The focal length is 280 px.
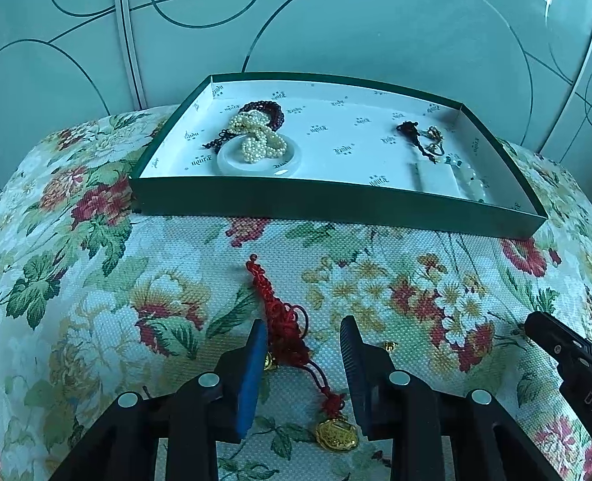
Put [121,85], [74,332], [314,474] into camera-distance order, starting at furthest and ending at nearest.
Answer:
[121,85] > [74,332] > [314,474]

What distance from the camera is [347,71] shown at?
32.0cm

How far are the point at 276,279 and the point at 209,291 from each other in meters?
0.04

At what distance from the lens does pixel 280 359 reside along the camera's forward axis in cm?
13.0

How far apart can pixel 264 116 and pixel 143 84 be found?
0.742 feet

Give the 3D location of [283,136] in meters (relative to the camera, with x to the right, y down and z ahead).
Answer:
(-0.011, -0.092, 0.233)

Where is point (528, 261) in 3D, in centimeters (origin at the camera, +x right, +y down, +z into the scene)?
(20.3, 1.4, 17.8)

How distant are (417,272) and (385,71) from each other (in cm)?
29.6

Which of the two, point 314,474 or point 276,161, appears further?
point 276,161

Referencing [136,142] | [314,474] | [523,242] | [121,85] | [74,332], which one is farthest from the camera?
[121,85]

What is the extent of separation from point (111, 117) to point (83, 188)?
0.16 metres

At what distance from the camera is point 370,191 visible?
0.532ft

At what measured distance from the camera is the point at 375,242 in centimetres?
18.0

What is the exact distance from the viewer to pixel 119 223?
181mm

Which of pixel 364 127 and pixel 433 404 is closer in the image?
pixel 433 404

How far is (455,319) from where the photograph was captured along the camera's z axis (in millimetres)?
146

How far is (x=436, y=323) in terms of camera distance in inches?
5.67

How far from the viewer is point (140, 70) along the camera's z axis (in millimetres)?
297

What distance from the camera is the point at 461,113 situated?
0.960ft

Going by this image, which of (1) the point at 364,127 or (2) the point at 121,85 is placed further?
(2) the point at 121,85

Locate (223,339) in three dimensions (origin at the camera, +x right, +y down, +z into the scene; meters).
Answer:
(-0.038, 0.051, 0.135)

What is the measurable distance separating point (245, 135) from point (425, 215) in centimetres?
16.1
